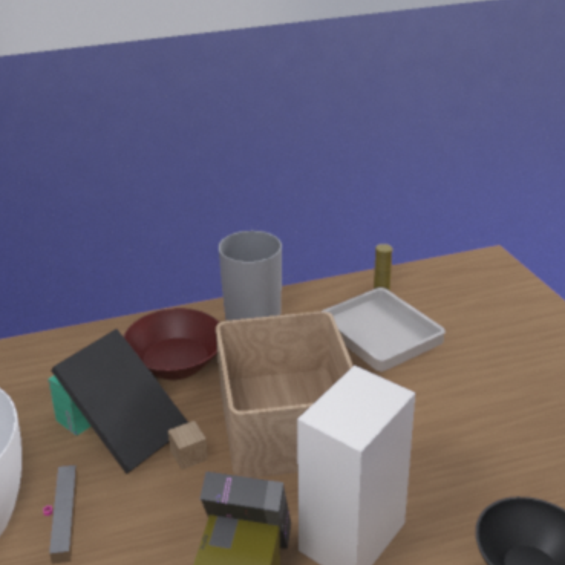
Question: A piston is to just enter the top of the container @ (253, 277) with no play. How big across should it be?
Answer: 8 cm

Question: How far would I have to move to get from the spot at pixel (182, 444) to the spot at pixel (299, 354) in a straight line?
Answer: 21 cm

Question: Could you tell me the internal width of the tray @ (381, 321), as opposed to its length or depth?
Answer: 11 cm

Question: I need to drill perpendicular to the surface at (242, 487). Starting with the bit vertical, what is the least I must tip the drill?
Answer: 22°

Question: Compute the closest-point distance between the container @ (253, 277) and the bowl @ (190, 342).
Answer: 2 cm

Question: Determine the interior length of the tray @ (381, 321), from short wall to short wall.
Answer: 13 cm

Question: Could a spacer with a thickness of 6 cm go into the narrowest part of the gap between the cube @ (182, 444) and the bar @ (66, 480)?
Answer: yes

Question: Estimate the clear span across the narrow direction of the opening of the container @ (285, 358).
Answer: 14 cm

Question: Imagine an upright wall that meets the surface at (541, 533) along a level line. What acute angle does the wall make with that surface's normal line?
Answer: 43°

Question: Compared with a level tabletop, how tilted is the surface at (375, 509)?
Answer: 90°

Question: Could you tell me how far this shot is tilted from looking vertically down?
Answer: 57°

